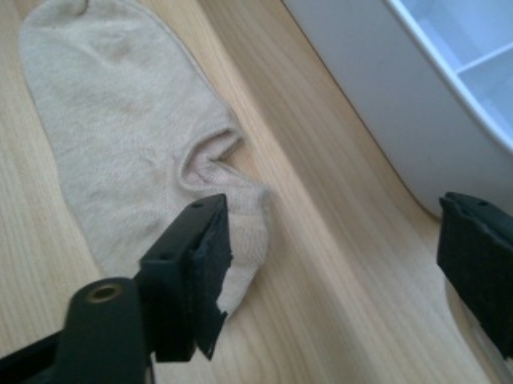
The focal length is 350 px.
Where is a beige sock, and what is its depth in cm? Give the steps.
Location: (143, 130)
Endpoints: (62, 188), (232, 116)
Span in the image = √((232 − 62)² + (188 − 116)²) = 185 px
True span ≈ 8.9 cm
Distance = focal length × true span ÷ span in the image = 350 × 8.9 ÷ 185 = 16.8 cm
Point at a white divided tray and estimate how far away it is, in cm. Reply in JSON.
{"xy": [492, 85], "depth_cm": 17.6}
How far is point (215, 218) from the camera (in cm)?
8.7
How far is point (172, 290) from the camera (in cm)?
6.7
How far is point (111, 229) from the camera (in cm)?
16.2
